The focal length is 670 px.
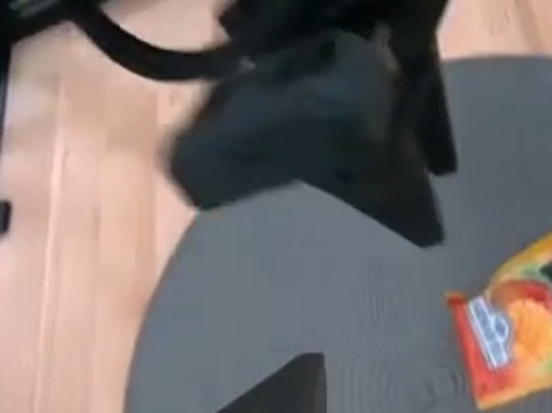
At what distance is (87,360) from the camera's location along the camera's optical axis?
0.43 metres

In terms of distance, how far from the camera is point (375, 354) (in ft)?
1.09

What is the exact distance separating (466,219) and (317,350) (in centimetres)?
10.4

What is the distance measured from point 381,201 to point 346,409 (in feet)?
0.50

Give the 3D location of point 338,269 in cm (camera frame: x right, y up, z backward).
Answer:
(3.5, -3.5, -36.4)

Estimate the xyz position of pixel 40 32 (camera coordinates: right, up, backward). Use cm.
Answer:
(-18.7, 14.0, -60.2)

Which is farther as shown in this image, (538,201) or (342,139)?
(538,201)

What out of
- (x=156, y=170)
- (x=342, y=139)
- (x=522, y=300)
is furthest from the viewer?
(x=156, y=170)

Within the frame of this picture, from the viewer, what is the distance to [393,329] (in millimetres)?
333

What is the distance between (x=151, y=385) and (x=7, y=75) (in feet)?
1.07

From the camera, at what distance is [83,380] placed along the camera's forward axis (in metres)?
0.43

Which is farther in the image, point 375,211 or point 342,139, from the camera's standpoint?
point 375,211

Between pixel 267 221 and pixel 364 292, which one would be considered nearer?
pixel 364 292

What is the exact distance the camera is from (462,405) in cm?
29.9

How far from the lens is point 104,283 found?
0.45 metres

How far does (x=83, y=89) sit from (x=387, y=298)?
312mm

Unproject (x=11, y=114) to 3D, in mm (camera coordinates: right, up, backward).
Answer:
(-202, 70, -577)

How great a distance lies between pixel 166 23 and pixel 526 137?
0.964 feet

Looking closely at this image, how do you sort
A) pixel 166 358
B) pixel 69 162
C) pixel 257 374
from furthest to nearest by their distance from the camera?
pixel 69 162 > pixel 166 358 > pixel 257 374

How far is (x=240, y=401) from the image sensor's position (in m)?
0.08

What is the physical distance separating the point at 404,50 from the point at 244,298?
199mm

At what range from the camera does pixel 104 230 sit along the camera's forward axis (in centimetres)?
47.1

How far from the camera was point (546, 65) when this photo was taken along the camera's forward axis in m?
0.35
